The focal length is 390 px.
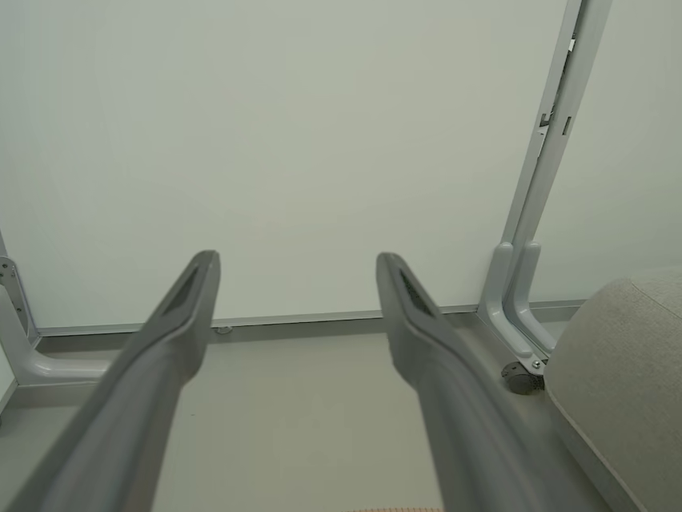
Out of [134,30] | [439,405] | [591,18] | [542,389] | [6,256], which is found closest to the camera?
[439,405]

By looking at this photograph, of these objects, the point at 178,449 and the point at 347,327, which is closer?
the point at 178,449

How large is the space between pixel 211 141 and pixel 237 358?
44.0 centimetres

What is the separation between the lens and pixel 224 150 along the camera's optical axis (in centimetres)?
62.3

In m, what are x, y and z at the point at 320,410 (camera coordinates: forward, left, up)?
(0.711, 0.037, -0.278)

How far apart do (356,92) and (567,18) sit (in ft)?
1.25

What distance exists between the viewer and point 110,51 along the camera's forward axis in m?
0.51

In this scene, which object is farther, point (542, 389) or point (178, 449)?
point (542, 389)

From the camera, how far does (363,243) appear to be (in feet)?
2.56

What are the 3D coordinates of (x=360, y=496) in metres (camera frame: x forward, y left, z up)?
(0.590, -0.029, -0.355)

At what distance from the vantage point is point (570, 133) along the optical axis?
785 millimetres

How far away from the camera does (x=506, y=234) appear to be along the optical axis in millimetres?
863

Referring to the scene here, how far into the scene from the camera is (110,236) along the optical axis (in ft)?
2.09

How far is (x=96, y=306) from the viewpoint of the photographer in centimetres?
69.0

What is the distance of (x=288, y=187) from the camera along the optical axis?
68.5cm

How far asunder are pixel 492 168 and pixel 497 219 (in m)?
0.11

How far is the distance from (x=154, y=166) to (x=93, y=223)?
0.499ft

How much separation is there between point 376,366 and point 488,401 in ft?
2.58

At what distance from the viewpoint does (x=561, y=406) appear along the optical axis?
63.7 cm

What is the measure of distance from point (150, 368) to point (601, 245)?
1.07 metres

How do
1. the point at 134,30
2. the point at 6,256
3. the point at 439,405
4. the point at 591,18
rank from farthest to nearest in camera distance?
1. the point at 591,18
2. the point at 6,256
3. the point at 134,30
4. the point at 439,405

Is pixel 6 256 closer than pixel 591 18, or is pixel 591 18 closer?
pixel 6 256

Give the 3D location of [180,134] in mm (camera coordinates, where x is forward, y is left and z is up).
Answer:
(591, 254, 195)
